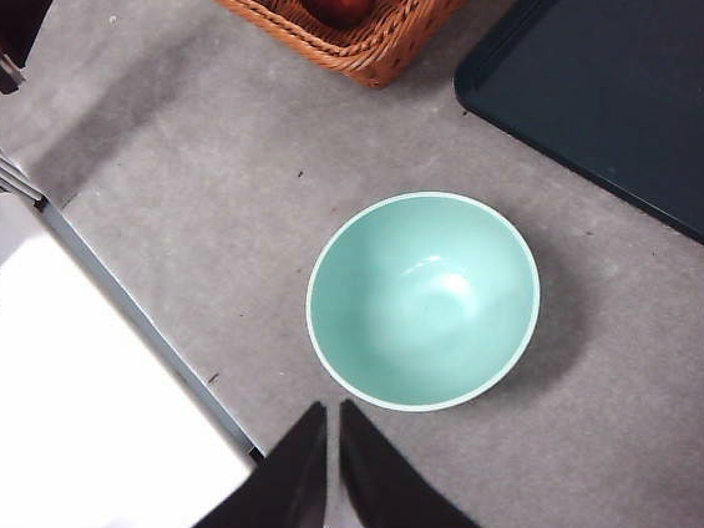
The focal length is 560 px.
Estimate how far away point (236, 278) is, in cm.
39.6
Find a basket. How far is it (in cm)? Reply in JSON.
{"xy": [371, 52], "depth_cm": 35.0}
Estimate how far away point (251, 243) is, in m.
0.40
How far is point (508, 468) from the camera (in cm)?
29.6
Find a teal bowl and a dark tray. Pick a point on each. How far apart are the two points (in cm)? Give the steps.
Teal bowl: at (424, 292), depth ≈ 34.7 cm
Dark tray: at (598, 75), depth ≈ 35.7 cm
Difference across the image ≈ 17.7 cm
Depth difference = 35.7 - 34.7 = 1.0 cm
Total distance = √(difference across the image² + depth difference²) = √(17.7² + 1.0²) = 17.7 cm
